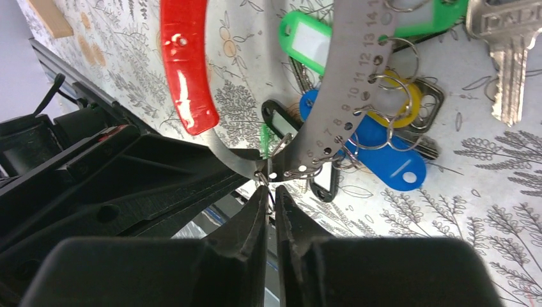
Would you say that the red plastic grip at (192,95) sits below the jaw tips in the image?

no

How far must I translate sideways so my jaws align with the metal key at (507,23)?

8.1 cm right

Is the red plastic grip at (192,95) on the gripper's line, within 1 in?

no

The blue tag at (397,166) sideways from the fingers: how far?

6.1 cm right

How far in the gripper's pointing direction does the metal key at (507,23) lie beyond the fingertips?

around 1.4 cm

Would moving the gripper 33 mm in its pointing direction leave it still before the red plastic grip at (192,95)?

no

